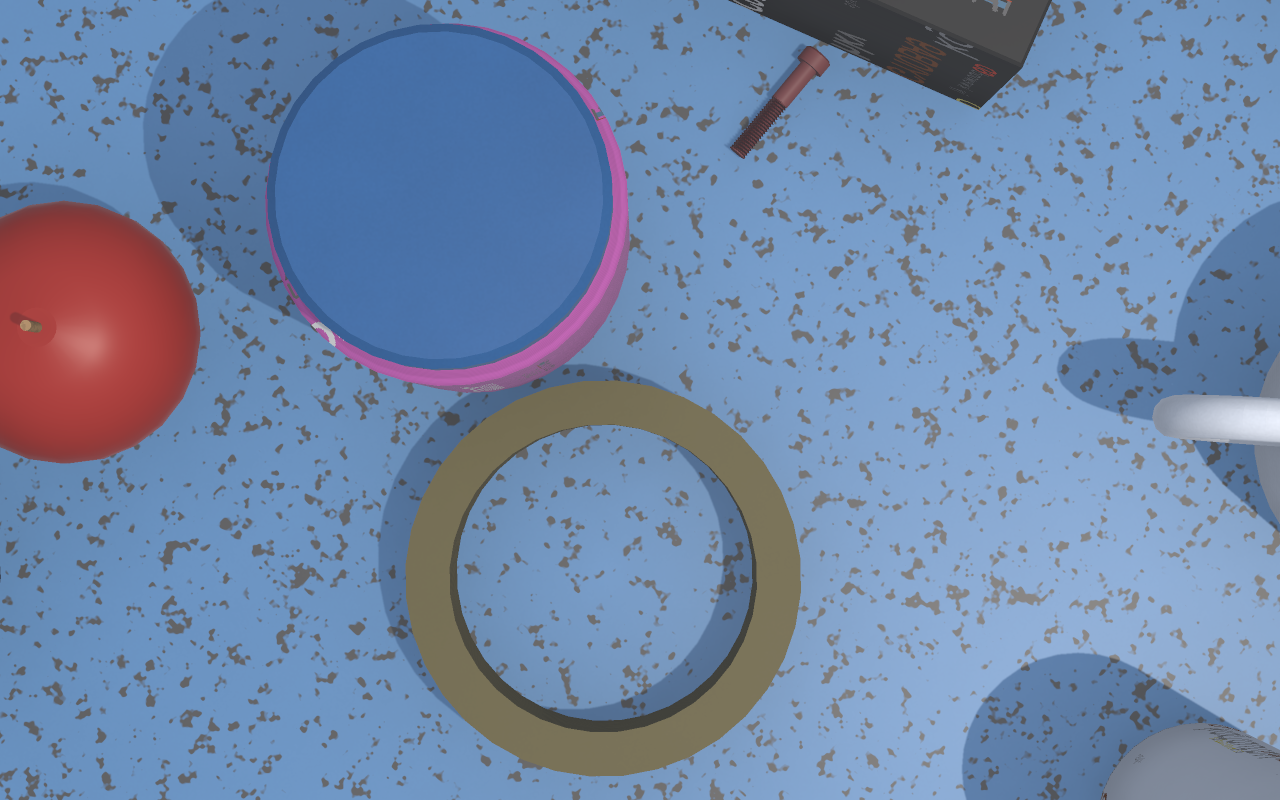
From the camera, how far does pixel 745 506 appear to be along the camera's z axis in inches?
23.31

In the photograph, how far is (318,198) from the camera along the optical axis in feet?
1.654

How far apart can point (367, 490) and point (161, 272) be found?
0.081m

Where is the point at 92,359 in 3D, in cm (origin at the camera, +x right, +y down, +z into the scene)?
(-12.8, -0.9, 56.0)

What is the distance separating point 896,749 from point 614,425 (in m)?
0.110

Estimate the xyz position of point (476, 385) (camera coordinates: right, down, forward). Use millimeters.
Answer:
(-37, -3, 539)

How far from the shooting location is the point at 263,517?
0.616 meters

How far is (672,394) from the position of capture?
0.592 m

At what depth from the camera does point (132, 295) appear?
1.854 feet

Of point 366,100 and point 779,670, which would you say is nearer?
point 366,100

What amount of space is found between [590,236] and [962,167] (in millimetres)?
149

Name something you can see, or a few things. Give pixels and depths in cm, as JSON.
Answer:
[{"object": "jar", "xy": [449, 208], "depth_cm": 50.4}]

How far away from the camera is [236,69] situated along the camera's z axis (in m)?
0.618

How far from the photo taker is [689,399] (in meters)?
0.616

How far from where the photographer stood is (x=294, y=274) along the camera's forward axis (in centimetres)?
50.4

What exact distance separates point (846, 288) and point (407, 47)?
0.519 ft

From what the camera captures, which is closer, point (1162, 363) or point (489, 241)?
point (489, 241)
